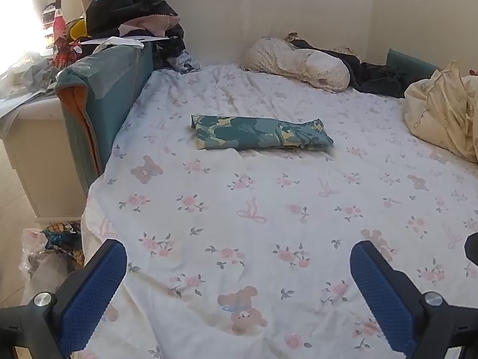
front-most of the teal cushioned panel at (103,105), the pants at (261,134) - The teal cushioned panel
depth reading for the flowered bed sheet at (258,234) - 0.40m
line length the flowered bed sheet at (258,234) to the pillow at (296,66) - 1.08m
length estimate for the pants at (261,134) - 0.33m
